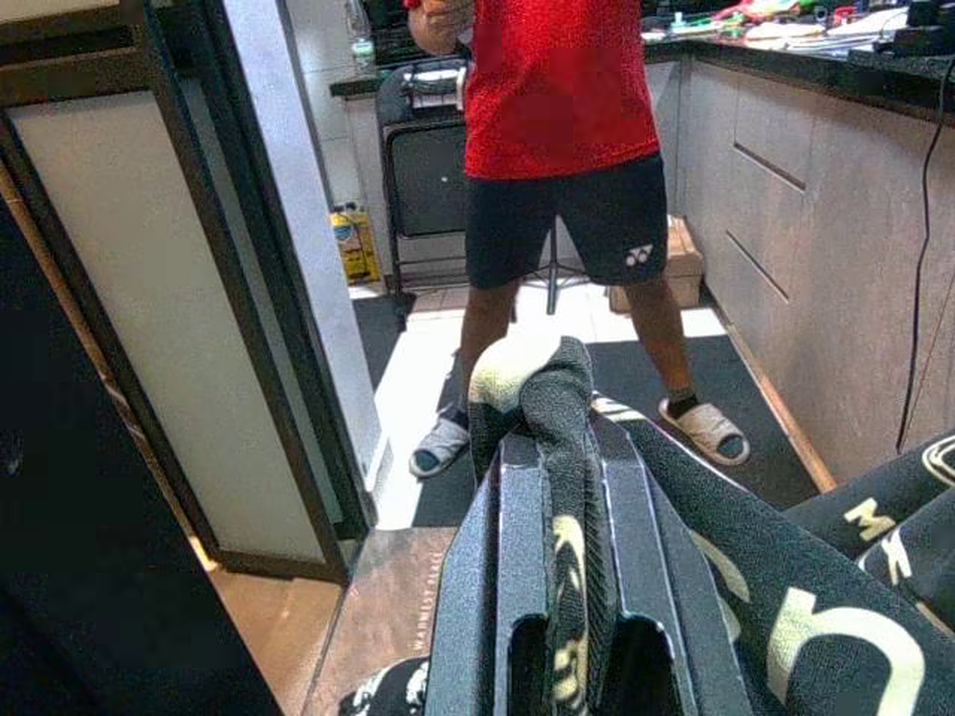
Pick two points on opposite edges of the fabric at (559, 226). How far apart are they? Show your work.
True span ~ 38.3 cm
Opposite edges: (465, 235), (666, 217)
Apparent span = sqrt((666 - 465)**2 + (235 - 217)**2) = 202 px
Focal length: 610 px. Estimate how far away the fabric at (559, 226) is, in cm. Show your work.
Distance from the camera = focal length * true span / apparent span = 610 * 38.3 / 202 = 115.7 cm
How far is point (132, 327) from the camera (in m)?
0.953
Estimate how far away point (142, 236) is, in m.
0.875
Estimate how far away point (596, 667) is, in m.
0.068
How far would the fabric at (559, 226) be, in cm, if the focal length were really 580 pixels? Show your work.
Distance from the camera = focal length * true span / apparent span = 580 * 38.3 / 202 = 110.0 cm
